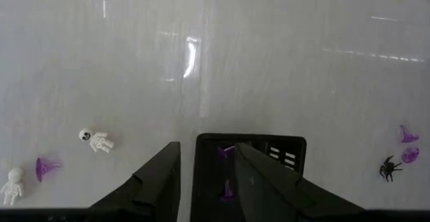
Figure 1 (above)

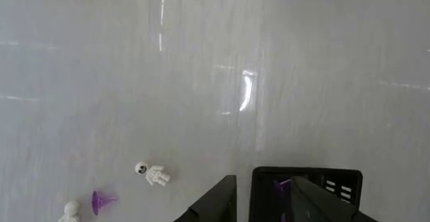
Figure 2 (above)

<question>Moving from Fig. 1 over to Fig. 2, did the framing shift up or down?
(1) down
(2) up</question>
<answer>(2) up</answer>
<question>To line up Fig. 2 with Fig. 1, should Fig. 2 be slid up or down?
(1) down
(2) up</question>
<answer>(2) up</answer>
